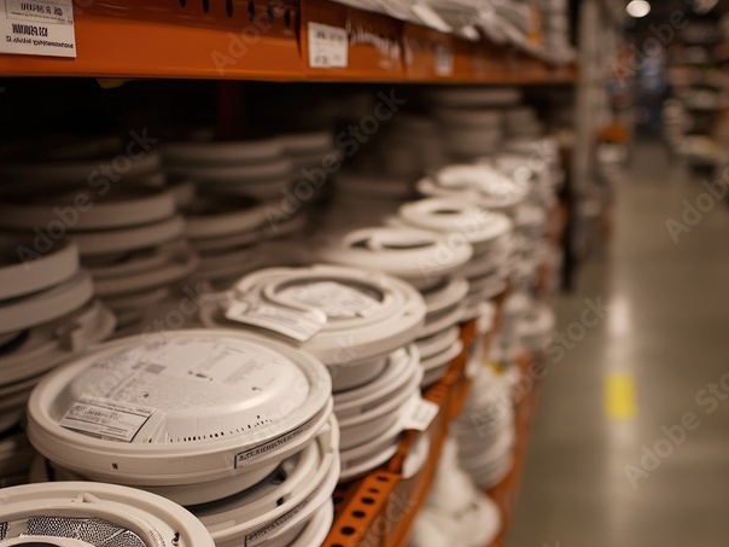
How far does the printed label on smoke detector at pixel (106, 419) extend at its longest? It's about 4.7 centimetres long.
Determine the length of the white disc product at pixel (180, 408). Roughly 17.4 centimetres.
